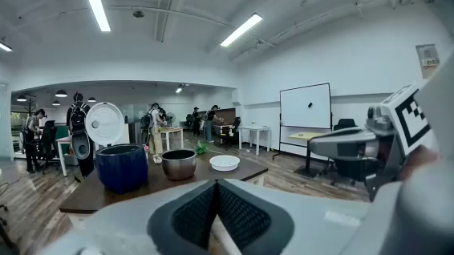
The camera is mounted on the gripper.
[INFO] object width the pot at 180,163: 0.193 metres
